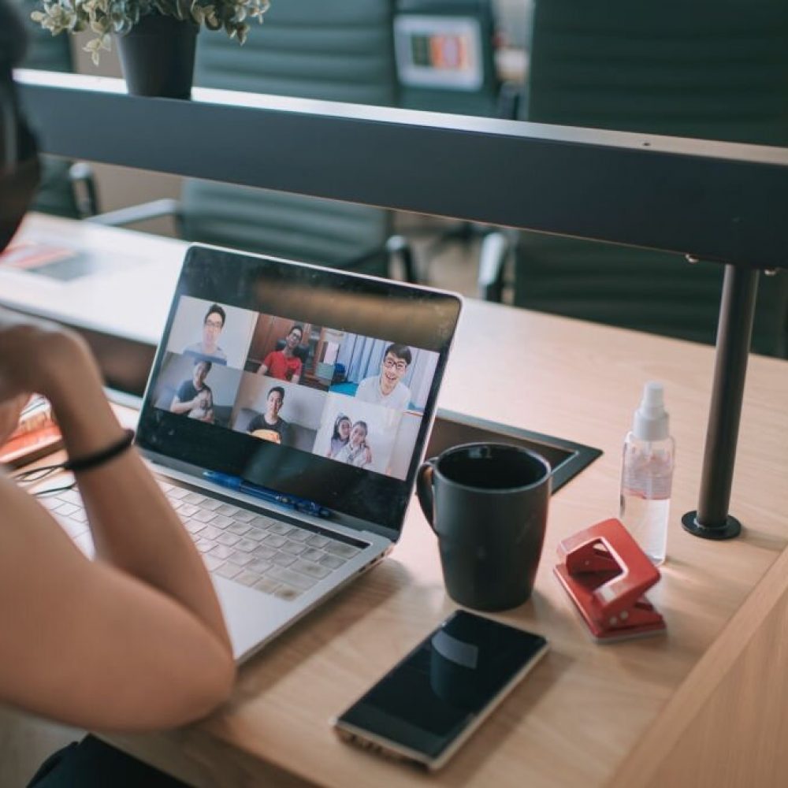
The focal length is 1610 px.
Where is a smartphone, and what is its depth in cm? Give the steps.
Location: (441, 690)
Endpoints: (361, 745), (531, 632)
Span in the image = √((531 − 361)² + (745 − 632)²) = 204 px
True span ≈ 13.3 cm
Distance = focal length × true span / span in the image = 1610 × 13.3 / 204 = 105.0 cm
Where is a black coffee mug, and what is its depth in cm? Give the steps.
Location: (487, 520)
Endpoints: (479, 443), (495, 608)
Span in the image = √((495 − 479)² + (608 − 443)²) = 166 px
True span ≈ 11.6 cm
Distance = focal length × true span / span in the image = 1610 × 11.6 / 166 = 112.5 cm
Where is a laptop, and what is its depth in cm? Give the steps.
Location: (290, 425)
Endpoints: (239, 658), (321, 270)
Span in the image = √((321 − 239)² + (658 − 270)²) = 397 px
True span ≈ 30.7 cm
Distance = focal length × true span / span in the image = 1610 × 30.7 / 397 = 124.5 cm
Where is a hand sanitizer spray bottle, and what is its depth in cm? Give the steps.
Location: (648, 474)
Endpoints: (649, 383), (649, 558)
Span in the image = 558 − 383 = 175 px
True span ≈ 13.0 cm
Distance = focal length × true span / span in the image = 1610 × 13.0 / 175 = 119.6 cm
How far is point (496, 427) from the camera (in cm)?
140.7
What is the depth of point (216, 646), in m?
1.013
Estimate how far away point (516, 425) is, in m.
1.421
